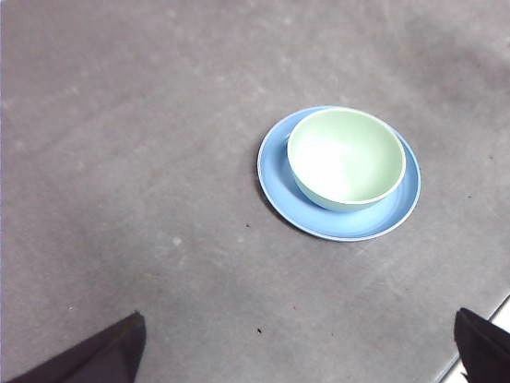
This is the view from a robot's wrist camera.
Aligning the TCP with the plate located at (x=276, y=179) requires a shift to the left.
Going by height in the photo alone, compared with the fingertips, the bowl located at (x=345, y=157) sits higher.
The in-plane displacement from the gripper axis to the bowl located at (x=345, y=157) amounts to 5.6 cm right and 4.1 cm down.
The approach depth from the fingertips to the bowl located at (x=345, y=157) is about 43.8 cm.
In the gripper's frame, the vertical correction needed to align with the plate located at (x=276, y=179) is 5.8 cm down.
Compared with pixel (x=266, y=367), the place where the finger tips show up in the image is higher.
